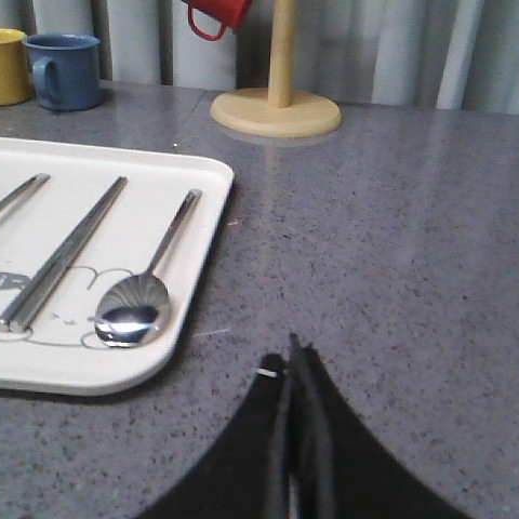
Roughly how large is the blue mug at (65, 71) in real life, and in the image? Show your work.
True size ≈ 7.0 cm
Edge pixels: (33, 73), (98, 70)
Apparent size = √((98 − 33)² + (73 − 70)²) = 65 px
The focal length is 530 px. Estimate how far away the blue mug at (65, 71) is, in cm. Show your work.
Depth = focal length × true size / apparent size = 530 × 7.0 / 65 = 57.1 cm
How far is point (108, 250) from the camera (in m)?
0.345
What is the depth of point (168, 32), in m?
0.679
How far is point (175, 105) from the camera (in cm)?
61.8
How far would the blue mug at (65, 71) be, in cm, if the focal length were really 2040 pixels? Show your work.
Depth = focal length × true size / apparent size = 2040 × 7.0 / 65 = 219.7 cm
